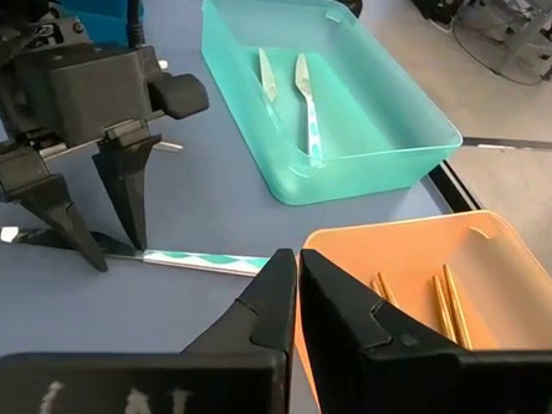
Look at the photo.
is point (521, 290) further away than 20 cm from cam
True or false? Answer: True.
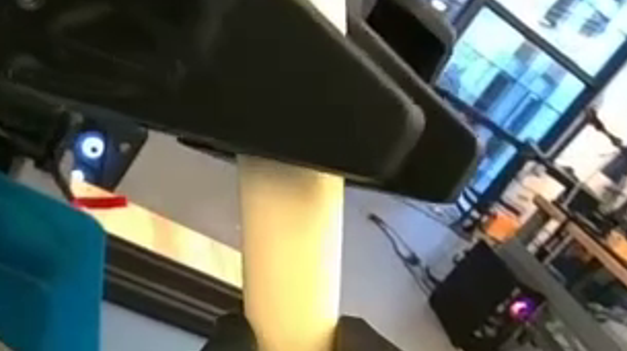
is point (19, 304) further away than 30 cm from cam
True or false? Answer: True.
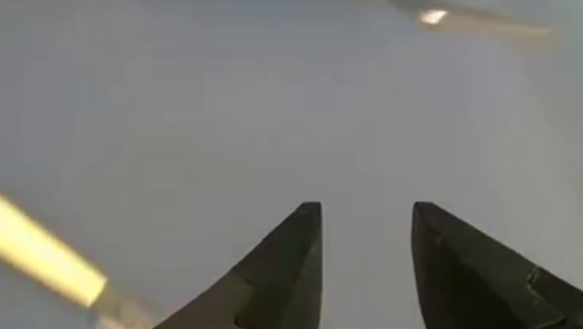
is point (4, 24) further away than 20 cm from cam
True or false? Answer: True.
